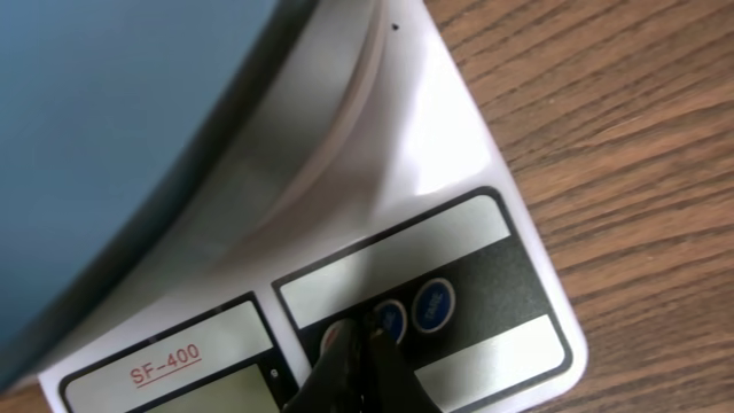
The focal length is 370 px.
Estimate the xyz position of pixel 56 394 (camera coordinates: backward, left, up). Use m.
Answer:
(-0.111, 0.094, -0.056)

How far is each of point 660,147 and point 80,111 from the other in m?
0.173

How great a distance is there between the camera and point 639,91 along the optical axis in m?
0.118

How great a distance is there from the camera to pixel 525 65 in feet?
0.404

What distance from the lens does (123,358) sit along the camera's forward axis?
0.109m

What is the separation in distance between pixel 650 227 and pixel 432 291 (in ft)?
0.239

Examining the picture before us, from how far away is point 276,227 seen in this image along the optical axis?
105 mm

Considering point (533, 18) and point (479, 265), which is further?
point (533, 18)

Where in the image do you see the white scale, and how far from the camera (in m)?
(459, 149), 0.102 m

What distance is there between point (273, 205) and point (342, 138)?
1.07 inches

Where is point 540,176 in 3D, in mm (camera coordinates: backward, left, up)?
(-120, -56, 10)

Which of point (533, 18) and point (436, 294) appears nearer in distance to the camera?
point (436, 294)

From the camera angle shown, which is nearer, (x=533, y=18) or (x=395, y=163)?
(x=395, y=163)

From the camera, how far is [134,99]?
101 mm

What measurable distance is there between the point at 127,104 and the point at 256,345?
7.6 cm

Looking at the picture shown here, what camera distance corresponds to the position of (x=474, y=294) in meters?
0.102

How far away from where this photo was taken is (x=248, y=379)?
10.7cm

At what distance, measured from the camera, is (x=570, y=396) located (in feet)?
0.372
